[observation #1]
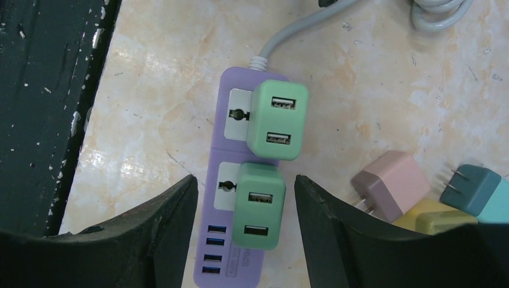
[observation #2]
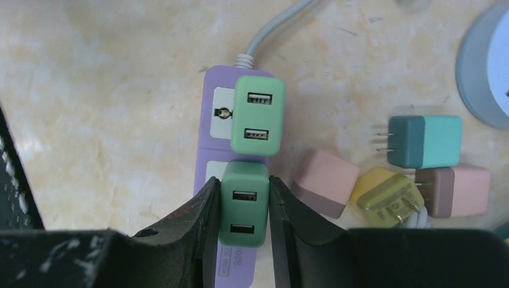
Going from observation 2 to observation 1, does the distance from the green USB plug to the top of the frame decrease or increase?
increase
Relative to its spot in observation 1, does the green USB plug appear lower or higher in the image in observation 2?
higher
